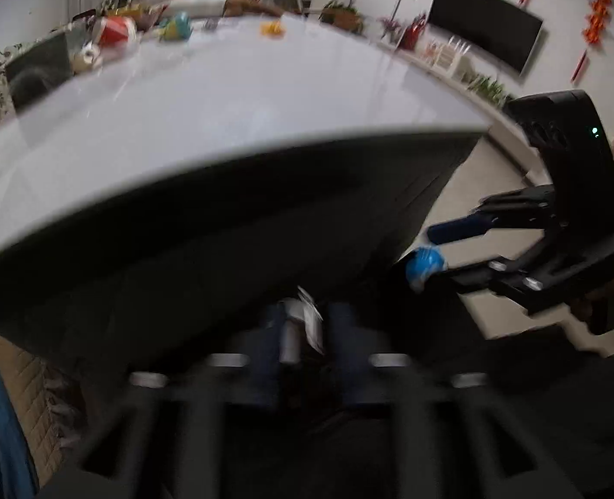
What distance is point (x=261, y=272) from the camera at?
29.6 cm
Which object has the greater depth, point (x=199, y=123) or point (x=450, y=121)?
point (x=450, y=121)
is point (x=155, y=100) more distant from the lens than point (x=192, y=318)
no
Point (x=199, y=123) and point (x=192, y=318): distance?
22.0 cm
